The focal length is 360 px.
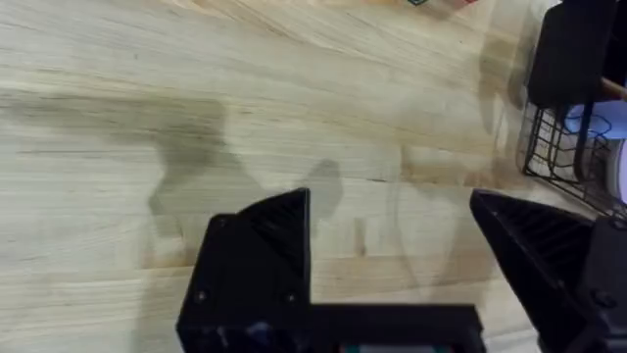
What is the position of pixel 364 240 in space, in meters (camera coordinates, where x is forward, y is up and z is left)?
(0.419, -0.071, -0.064)

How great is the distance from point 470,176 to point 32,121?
0.495m

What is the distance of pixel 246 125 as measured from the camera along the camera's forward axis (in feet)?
1.137

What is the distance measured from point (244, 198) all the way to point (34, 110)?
0.179 meters

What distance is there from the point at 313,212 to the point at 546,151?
1.439 feet

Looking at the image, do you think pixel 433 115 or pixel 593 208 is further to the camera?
pixel 593 208

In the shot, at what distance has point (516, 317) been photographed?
1.850 feet

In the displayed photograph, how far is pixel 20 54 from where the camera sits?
0.867 feet

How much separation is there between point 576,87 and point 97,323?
1.897ft

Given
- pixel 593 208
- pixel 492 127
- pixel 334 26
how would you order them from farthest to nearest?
pixel 593 208 → pixel 492 127 → pixel 334 26

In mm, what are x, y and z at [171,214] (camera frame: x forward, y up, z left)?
(317, -30, 123)

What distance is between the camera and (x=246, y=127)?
34.7cm

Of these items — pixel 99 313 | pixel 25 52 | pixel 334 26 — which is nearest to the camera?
pixel 25 52

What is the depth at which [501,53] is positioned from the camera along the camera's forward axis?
52.4cm

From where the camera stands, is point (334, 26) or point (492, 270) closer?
point (334, 26)

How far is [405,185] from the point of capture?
0.445 m

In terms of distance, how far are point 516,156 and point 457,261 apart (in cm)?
19.6

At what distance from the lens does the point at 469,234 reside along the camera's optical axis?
50.4cm

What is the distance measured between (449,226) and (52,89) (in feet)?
1.506

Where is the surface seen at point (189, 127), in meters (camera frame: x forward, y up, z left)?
(0.322, 0.047, 0.109)

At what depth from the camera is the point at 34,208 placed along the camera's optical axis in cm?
27.1

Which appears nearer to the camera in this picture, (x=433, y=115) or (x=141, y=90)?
(x=141, y=90)

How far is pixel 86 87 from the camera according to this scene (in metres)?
0.284
